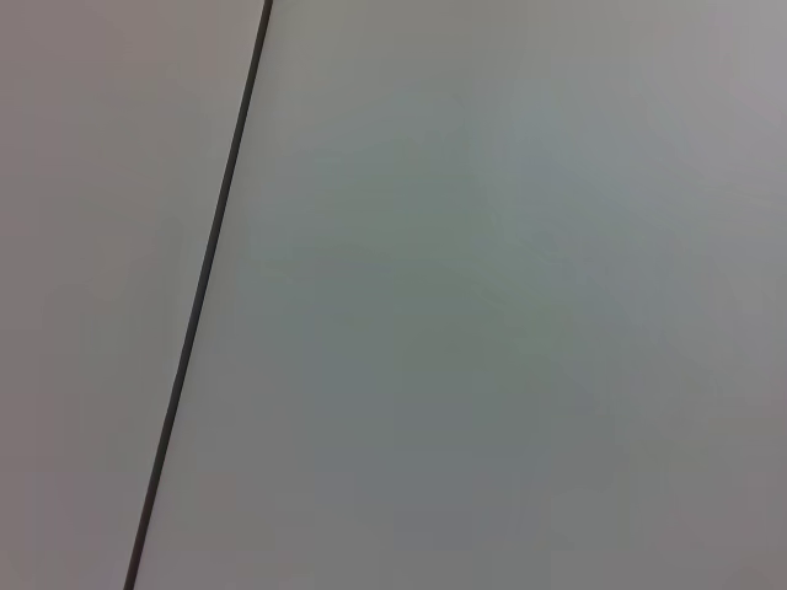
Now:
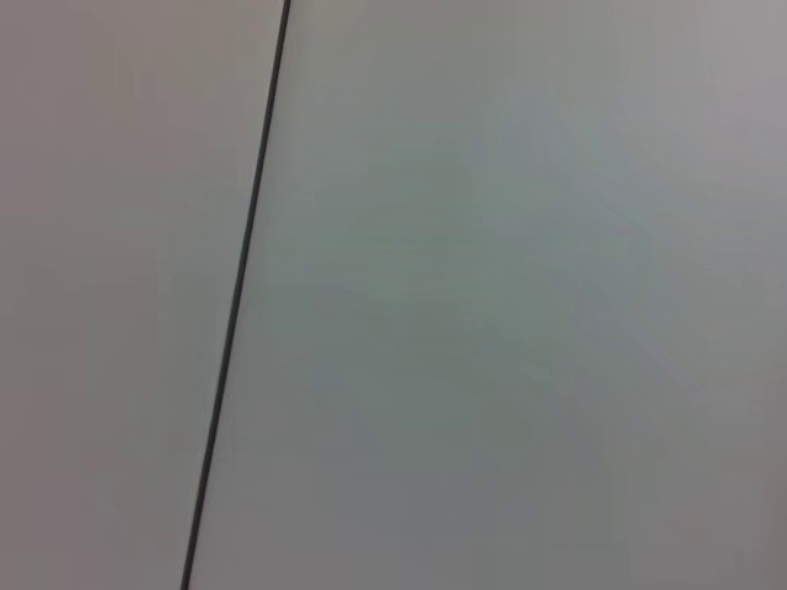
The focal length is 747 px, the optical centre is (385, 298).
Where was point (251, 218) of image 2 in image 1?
[238, 151]
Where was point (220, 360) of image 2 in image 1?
[196, 309]
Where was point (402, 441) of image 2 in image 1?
[397, 409]
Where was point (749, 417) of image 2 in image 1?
[779, 400]
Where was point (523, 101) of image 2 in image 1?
[550, 37]
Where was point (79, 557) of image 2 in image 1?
[24, 521]
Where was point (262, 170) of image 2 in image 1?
[253, 97]
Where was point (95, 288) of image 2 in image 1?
[55, 217]
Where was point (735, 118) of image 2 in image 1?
[782, 71]
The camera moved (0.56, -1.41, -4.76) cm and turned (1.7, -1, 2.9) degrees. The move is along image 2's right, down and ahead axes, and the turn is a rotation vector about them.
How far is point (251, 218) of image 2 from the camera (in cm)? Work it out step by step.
Same point in image 1: (238, 151)
Lens distortion: small
Corrected for the turn = (238, 151) rotated by (-1.7, 1, -2.9) degrees = (246, 182)
Disparity in y = 182 - 218 = -36 px
Pixels from centre = 182 - 298 = -116 px
Depth = (focal length * move down - pixels from centre * move ahead) / disparity = (747 * (-1.41) - (-116) * (-4.76)) / (-36) = (-1053.27 - 552.16) / (-36) = -1605.43 / (-36) = 44.6 cm
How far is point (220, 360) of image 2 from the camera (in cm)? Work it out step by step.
Same point in image 1: (196, 309)
Lens distortion: small
Corrected for the turn = (196, 309) rotated by (-1.7, 1, -2.9) degrees = (211, 340)
Disparity in y = 340 - 360 = -20 px
Pixels from centre = 340 - 298 = 42 px
Depth = (focal length * move down - pixels from centre * move ahead) / disparity = (747 * (-1.41) - 42 * (-4.76)) / (-20) = (-1053.27 - (-199.92)) / (-20) = -853.35 / (-20) = 42.7 cm
